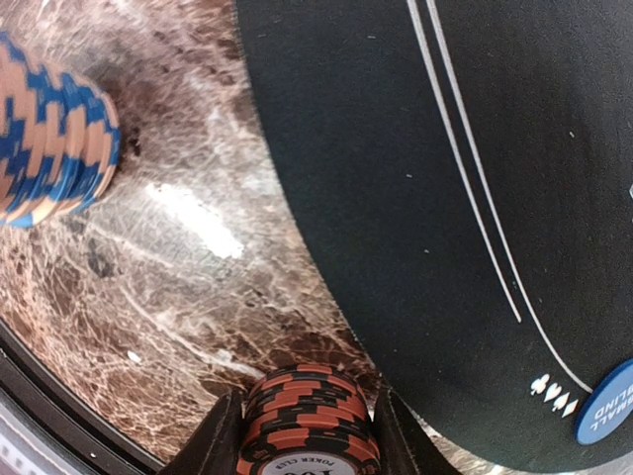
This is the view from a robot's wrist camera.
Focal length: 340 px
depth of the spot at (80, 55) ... 7.4 centimetres
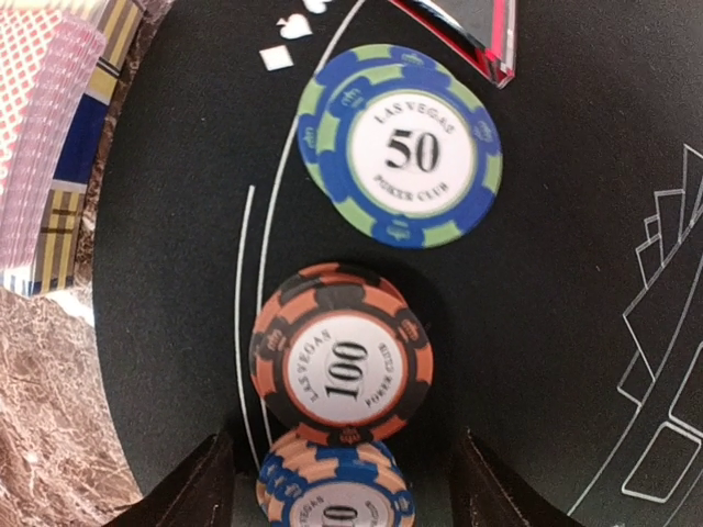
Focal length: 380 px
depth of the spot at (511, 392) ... 9.7 centimetres
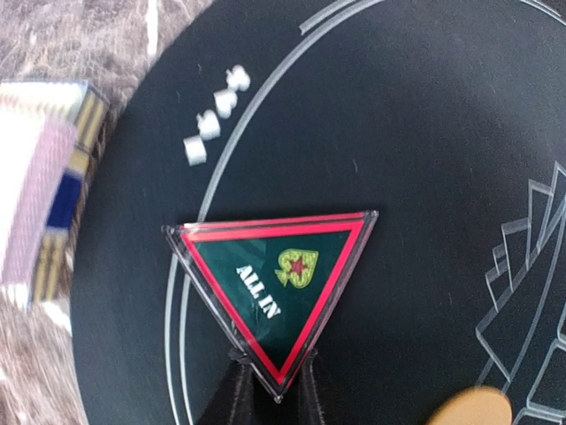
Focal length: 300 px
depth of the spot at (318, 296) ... 9.7 centimetres
